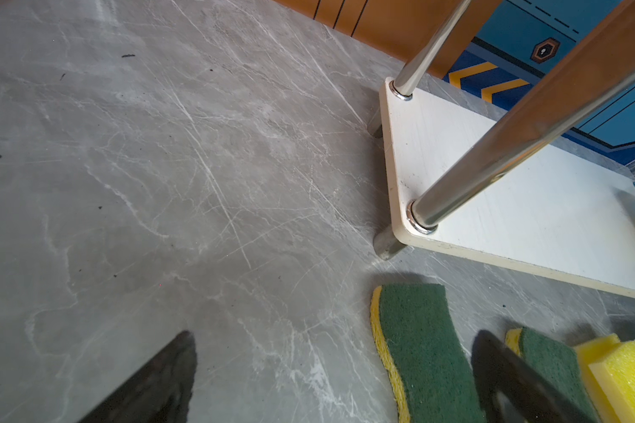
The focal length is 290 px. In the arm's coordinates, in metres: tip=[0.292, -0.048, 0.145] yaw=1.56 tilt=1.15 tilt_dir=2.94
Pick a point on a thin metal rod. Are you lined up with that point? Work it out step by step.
Thin metal rod: at (415, 68)
Where the gripper would land if lowered straight down: (254, 386)
Gap right in the picture ≈ 0.107 m
Gap up in the picture ≈ 0.261 m
Picture right, in the arm's axes = (cos(yaw), sin(yaw)) = (cos(1.56), sin(1.56)) = (0.011, 1.000)
Picture up, in the arm's axes = (-sin(yaw), cos(yaw)) = (-1.000, 0.011)
Move = gap right × picture right + gap up × picture up = 0.107 × (0.011, 1.000) + 0.261 × (-1.000, 0.011) = (-0.260, 0.110) m
Goal = tip + move = (0.292, -0.048) + (-0.260, 0.110) = (0.032, 0.062) m
Length of the move = √((-0.260)² + 0.110²) = 0.282 m
Lined up (within 0.02 m)? 0.282 ≥ 0.02, so no
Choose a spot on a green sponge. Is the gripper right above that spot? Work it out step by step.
Green sponge: at (420, 352)
Where the gripper would land if lowered straight down: (254, 386)
Gap right in the picture ≈ 0.119 m
Gap up in the picture ≈ 0.021 m
Picture right, in the arm's axes = (cos(yaw), sin(yaw)) = (cos(1.56), sin(1.56)) = (0.011, 1.000)
Picture up, in the arm's axes = (-sin(yaw), cos(yaw)) = (-1.000, 0.011)
Move = gap right × picture right + gap up × picture up = 0.119 × (0.011, 1.000) + 0.021 × (-1.000, 0.011) = (-0.020, 0.119) m
Goal = tip + move = (0.292, -0.048) + (-0.020, 0.119) = (0.272, 0.071) m
Length of the move = √((-0.020)² + 0.119²) = 0.121 m
Lined up (within 0.02 m)? 0.121 ≥ 0.02, so no
